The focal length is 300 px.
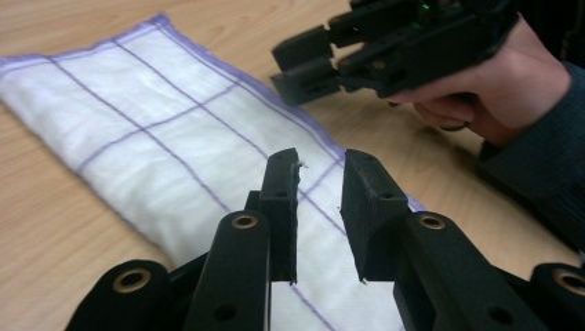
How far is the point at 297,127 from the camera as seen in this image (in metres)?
0.215

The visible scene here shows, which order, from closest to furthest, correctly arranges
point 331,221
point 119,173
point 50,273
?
point 50,273
point 119,173
point 331,221

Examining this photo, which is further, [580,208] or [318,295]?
[580,208]

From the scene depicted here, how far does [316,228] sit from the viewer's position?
174 millimetres

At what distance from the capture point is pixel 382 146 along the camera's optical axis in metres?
0.236

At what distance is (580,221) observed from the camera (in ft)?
0.648

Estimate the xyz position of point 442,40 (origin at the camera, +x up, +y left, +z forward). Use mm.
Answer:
(62, -75, 147)

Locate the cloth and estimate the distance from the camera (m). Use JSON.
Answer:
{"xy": [157, 138], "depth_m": 0.176}

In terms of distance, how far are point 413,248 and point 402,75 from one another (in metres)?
0.121

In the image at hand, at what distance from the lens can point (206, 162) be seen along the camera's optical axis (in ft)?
0.570

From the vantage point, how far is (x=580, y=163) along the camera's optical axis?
0.180 meters

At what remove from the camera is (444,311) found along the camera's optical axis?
0.051 m

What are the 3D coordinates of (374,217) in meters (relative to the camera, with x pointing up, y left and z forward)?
(-0.013, -0.021, 0.076)

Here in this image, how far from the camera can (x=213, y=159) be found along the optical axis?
17.7 centimetres

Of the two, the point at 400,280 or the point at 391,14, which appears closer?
the point at 400,280

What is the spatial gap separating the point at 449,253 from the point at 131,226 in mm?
150

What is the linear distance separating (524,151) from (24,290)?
0.920 ft

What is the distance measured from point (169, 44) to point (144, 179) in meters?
0.130
